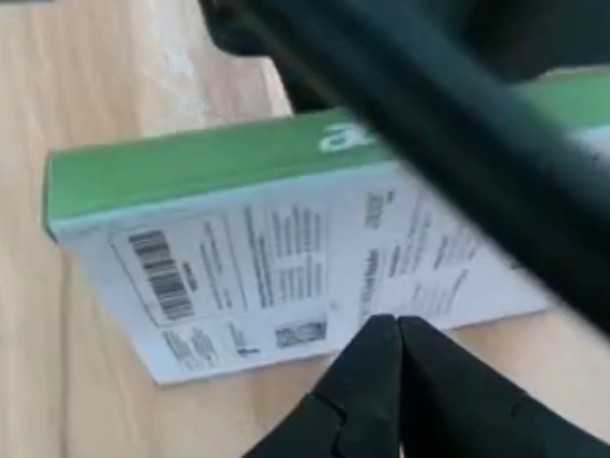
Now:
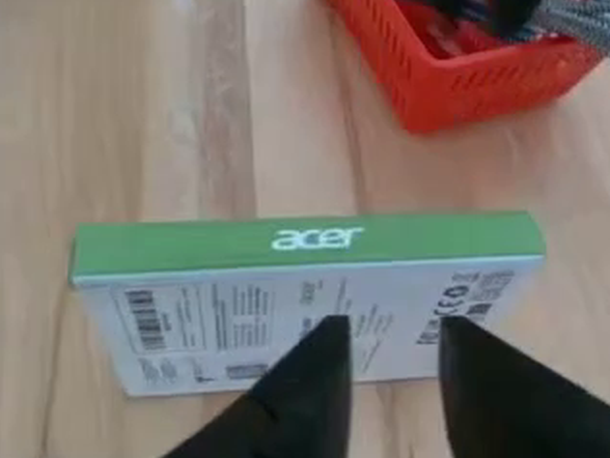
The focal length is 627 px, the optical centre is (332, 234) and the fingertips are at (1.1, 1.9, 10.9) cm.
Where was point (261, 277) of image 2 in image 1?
[310, 192]
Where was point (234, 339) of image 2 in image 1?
[281, 290]
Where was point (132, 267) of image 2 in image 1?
[131, 199]
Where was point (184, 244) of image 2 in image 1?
[197, 159]
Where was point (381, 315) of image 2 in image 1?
[467, 235]
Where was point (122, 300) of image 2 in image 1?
[126, 251]
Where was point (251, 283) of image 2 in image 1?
[297, 203]
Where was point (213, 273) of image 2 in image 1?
[244, 192]
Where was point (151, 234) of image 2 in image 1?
[149, 153]
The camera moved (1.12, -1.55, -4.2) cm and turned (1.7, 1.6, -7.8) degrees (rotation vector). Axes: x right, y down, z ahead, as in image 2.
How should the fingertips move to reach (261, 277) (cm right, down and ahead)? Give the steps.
Match in image 1: (310, 192)
Lens distortion: small
Without the rotation = (310, 192) rotated by (-1.7, -1.6, 7.8) degrees = (297, 207)
Parallax in y = 207 - 277 = -70 px
Pixels from centre = 207 - 234 = -27 px
Depth = (focal length * move down - pixels from centre * move ahead) / parallax = (627 * (-1.55) - (-27) * (-4.2)) / (-70) = (-971.85 - 113.4) / (-70) = -1085.25 / (-70) = 15.5 cm
Right of the camera = (x - centre x) * depth / focal length = (261 - 332) * 15.5 / 627 = -1.8 cm
Down from the camera = (y - centre y) * depth / focal length = (277 - 234) * 15.5 / 627 = 1.1 cm
From the fingertips = (right, down, depth) - fingertips = (-1.8, 1.1, 15.5) - (1.1, 1.9, 10.9) = (-2.9, -0.8, 4.6) cm
Between the fingers? no
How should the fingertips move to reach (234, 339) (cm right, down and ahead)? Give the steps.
Match in image 1: (281, 290)
Lens distortion: small
Without the rotation = (281, 290) rotated by (-1.7, -1.6, 7.8) degrees = (255, 300)
Parallax in y = 300 - 339 = -39 px
Pixels from centre = 300 - 234 = 66 px
Depth = (focal length * move down - pixels from centre * move ahead) / parallax = (627 * (-1.55) - 66 * (-4.2)) / (-39) = (-971.85 - (-277.2)) / (-39) = -694.65 / (-39) = 17.8 cm
Right of the camera = (x - centre x) * depth / focal length = (234 - 332) * 17.8 / 627 = -2.8 cm
Down from the camera = (y - centre y) * depth / focal length = (339 - 234) * 17.8 / 627 = 3.0 cm
From the fingertips = (right, down, depth) - fingertips = (-2.8, 3.0, 17.8) - (1.1, 1.9, 10.9) = (-3.9, 1.1, 6.9) cm
Between the fingers? no
